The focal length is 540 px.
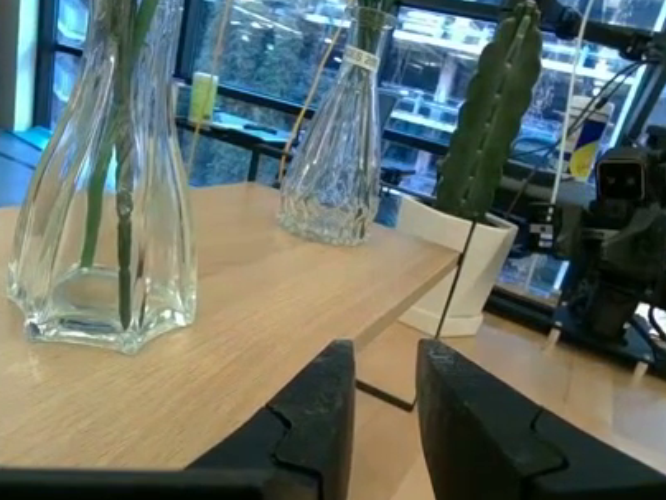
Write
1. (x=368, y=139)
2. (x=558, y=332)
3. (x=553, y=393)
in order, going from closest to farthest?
1. (x=368, y=139)
2. (x=553, y=393)
3. (x=558, y=332)

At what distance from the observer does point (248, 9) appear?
3383 millimetres

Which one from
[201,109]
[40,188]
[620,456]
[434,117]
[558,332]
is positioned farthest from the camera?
[434,117]

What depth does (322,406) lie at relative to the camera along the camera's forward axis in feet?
0.243

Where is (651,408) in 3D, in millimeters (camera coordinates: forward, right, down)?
(585, 351, 175)

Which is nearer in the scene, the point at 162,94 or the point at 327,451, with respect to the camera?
the point at 327,451

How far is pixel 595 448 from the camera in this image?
6.2 centimetres

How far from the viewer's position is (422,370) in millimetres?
93

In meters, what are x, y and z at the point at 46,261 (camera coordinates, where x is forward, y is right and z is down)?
(0.179, -0.098, 0.004)

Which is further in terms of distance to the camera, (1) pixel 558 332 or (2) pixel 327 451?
(1) pixel 558 332

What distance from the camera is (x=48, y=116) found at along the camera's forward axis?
11.915 ft

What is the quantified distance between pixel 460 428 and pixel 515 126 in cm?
57.5

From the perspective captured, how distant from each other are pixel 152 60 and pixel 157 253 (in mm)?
65

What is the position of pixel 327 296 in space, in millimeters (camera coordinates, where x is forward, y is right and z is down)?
(272, -3, 24)

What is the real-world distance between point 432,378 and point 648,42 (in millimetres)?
1275

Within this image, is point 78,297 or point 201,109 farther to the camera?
point 201,109

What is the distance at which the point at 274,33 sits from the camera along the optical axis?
3.340 m

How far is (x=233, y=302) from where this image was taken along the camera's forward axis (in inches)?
9.38

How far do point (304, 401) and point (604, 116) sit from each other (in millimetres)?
1473

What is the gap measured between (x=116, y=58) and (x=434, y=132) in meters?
3.179

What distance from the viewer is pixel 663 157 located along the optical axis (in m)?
0.534

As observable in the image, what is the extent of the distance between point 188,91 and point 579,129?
1538mm

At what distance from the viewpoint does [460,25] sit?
3128 mm
